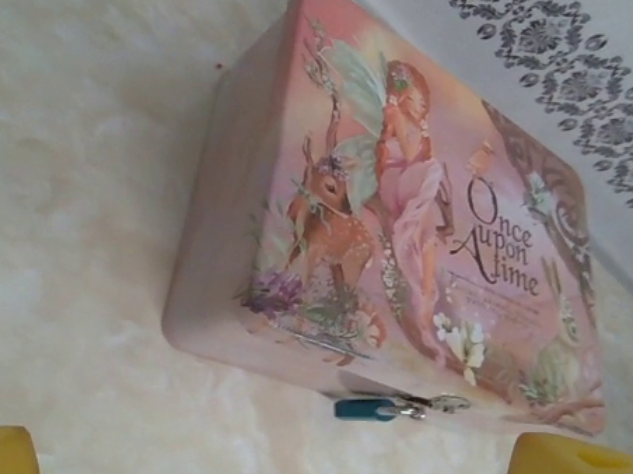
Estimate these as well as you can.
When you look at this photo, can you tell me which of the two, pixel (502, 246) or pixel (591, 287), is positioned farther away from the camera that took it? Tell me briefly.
Pixel (591, 287).
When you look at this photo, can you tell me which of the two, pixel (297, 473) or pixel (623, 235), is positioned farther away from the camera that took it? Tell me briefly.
Pixel (623, 235).
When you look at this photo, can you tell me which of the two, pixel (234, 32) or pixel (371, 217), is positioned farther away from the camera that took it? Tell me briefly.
Pixel (234, 32).
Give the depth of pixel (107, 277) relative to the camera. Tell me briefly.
About 250 millimeters.
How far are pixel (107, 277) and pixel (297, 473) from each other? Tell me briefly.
Straight line: 142 millimeters.
